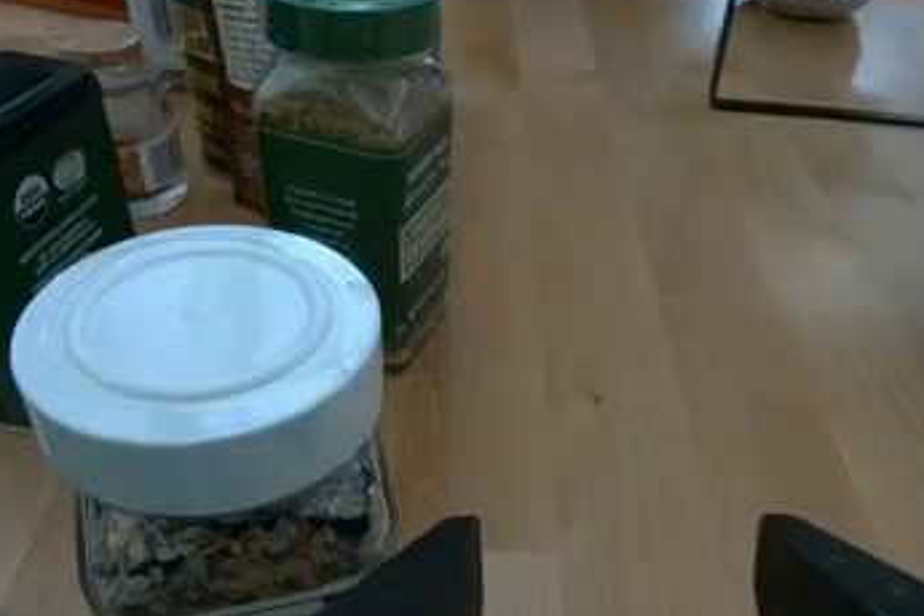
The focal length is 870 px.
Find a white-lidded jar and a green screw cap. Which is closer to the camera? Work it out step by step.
White-lidded jar: at (199, 336), depth ~ 10.7 cm
Green screw cap: at (349, 1), depth ~ 20.5 cm
Depths: 10.7 < 20.5
Answer: white-lidded jar
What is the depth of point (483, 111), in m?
0.413
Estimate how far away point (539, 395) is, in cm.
26.7
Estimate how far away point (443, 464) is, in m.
0.241
